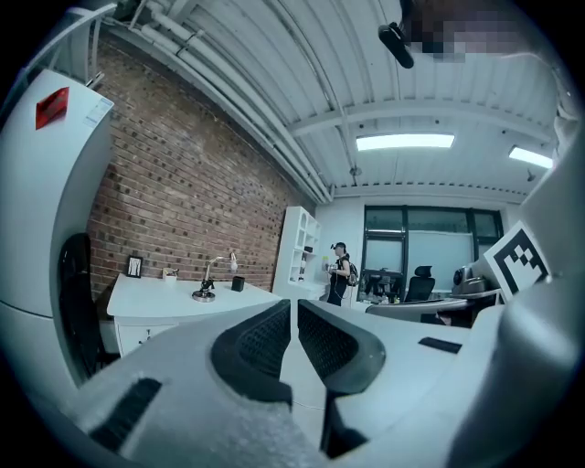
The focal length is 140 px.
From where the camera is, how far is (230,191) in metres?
1.38

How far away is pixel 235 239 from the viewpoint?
4.803 ft

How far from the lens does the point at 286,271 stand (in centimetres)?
190.9

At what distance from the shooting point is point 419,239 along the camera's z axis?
7.671 ft

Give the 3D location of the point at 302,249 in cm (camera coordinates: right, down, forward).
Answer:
(14.3, 24.4, 212.2)

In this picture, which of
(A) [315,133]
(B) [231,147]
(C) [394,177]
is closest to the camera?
(B) [231,147]

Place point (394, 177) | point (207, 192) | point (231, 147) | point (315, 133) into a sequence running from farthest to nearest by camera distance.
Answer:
point (394, 177), point (315, 133), point (231, 147), point (207, 192)

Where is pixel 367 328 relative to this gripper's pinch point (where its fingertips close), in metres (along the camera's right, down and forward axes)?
(0.031, -0.004, -0.052)

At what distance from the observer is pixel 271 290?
6.667 feet

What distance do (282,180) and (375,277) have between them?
104.90 inches

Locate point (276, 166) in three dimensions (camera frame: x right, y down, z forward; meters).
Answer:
(-0.254, -1.038, 2.019)

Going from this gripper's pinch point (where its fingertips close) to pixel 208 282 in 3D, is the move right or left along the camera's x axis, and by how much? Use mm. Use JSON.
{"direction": "left", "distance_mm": 548}

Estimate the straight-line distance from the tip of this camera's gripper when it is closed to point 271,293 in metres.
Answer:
1.27

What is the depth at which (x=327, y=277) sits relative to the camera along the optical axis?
8.768ft

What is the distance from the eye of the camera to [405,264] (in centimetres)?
235.3

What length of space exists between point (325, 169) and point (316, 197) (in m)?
0.66

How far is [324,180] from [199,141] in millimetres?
2461

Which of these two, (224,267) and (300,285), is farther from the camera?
(300,285)

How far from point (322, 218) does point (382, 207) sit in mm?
1456

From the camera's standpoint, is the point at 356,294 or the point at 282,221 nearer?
the point at 282,221

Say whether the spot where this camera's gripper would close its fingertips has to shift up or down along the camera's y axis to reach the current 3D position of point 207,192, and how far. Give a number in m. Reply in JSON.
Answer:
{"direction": "up", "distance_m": 0.442}

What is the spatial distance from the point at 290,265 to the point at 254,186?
1.16 metres

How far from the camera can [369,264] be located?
8.970 ft

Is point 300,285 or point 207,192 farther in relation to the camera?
point 300,285

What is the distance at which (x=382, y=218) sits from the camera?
9.228ft

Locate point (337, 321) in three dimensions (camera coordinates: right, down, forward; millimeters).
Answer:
(26, 51, 70)

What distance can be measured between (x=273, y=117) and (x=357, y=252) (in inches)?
106.27
